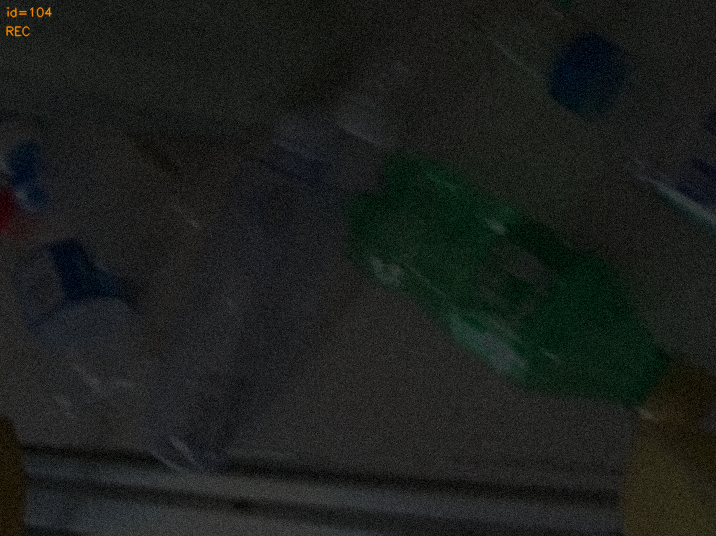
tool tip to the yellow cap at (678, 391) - 9.8 in
